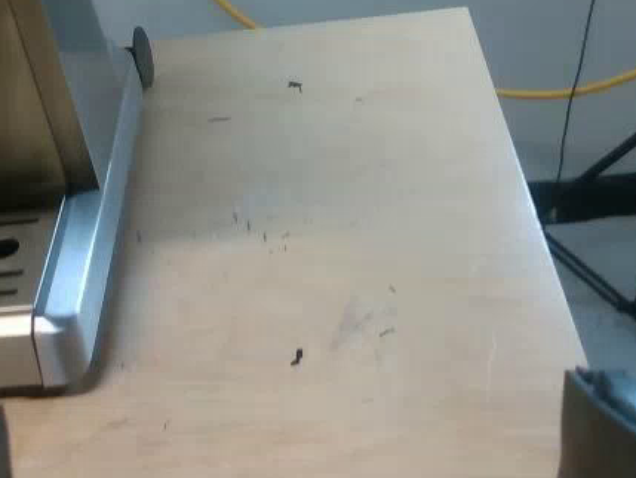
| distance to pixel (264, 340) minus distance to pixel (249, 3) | -29.9 in |
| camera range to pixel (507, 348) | 21.0 in |
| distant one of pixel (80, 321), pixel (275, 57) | pixel (275, 57) |
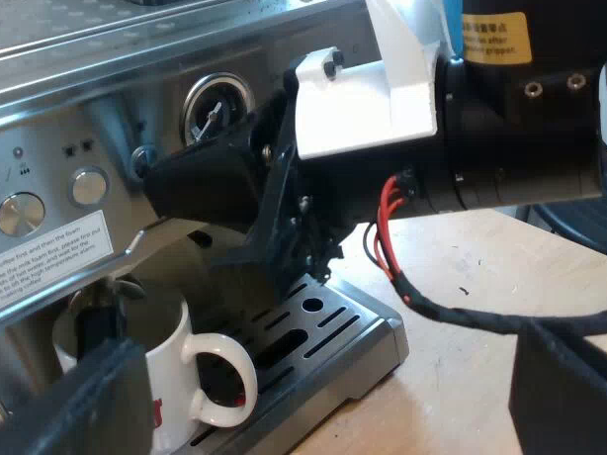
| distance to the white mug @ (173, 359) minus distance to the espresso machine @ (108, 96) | 4.2 in |
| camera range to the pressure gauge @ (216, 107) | 11.8 in |
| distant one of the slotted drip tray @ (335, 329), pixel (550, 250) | pixel (550, 250) |
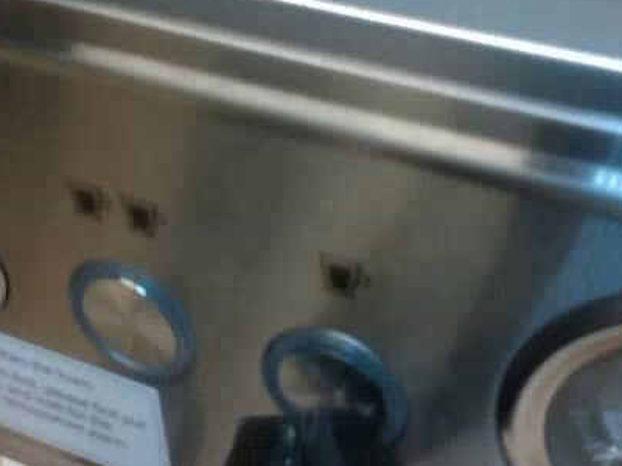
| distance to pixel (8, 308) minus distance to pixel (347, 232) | 1.4 in |
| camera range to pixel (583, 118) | 3.6 in |
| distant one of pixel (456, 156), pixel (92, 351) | pixel (92, 351) |
